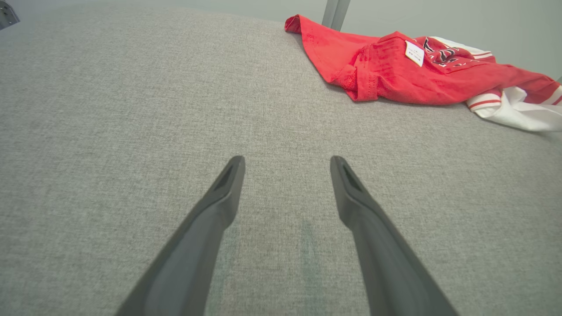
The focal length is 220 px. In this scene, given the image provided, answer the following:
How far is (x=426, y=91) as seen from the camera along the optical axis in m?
0.227

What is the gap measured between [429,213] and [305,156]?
0.101m

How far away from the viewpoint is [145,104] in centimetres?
17.6

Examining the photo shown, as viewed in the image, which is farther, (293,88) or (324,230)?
(293,88)

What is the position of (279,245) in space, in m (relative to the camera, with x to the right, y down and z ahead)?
(-0.001, 0.057, 0.130)

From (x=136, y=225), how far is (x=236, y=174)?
0.264 ft

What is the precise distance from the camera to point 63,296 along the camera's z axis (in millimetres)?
100

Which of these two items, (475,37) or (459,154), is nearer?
(459,154)

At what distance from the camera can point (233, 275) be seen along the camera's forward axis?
11.8 centimetres

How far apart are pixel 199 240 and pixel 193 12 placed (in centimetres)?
37.8

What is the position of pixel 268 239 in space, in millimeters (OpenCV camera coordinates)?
(-7, 54, 131)

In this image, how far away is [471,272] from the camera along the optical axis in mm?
138

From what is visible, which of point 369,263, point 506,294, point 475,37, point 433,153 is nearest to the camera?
point 369,263

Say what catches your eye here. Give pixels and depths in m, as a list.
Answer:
- jersey (408,65): 0.233 m

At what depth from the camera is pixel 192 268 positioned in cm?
6.2

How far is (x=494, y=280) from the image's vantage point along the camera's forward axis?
0.138 metres

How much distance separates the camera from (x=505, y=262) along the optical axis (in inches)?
5.72

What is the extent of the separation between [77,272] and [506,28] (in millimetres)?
1151
